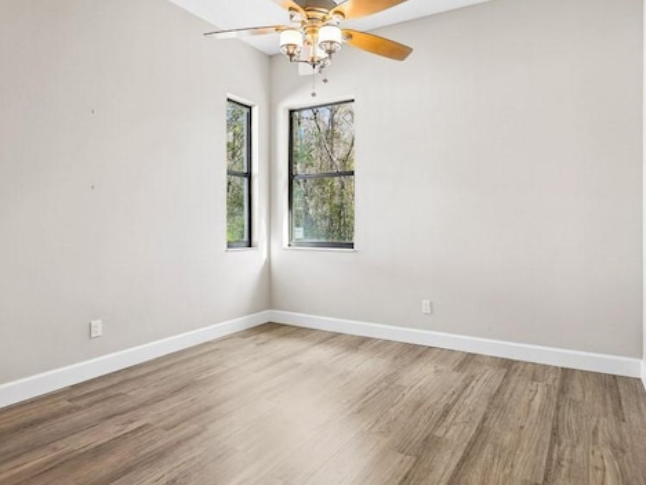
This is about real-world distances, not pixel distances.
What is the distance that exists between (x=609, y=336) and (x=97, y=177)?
398cm

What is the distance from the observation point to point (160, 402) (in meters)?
2.83

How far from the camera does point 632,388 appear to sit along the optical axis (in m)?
2.81

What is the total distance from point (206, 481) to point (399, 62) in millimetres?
3589

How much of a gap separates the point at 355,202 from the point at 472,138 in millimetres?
1289

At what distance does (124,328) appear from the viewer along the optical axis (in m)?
3.50

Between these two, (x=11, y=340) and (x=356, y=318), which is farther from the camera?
(x=356, y=318)

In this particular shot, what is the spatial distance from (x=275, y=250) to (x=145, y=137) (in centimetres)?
185

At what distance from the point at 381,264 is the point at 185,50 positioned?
265 centimetres

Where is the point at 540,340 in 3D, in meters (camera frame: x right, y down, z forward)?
(1.76, 0.79, 3.38)

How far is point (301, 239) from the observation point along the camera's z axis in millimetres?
4854

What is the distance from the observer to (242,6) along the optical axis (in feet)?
12.3

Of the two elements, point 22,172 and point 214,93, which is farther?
point 214,93

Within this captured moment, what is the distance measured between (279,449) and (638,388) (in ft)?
7.95

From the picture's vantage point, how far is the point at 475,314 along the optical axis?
3.68 metres

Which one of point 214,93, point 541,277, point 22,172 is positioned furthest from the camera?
point 214,93

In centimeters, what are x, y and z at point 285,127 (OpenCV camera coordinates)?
(-42, -129, 482)

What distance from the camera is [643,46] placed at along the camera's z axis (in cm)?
287

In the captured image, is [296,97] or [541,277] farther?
[296,97]

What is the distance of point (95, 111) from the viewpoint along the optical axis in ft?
10.6

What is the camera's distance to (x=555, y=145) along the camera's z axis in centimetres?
325

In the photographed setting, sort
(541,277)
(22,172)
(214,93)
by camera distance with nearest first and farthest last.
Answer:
(22,172), (541,277), (214,93)

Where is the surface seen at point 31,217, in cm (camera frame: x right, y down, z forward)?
(-187, -16, 289)
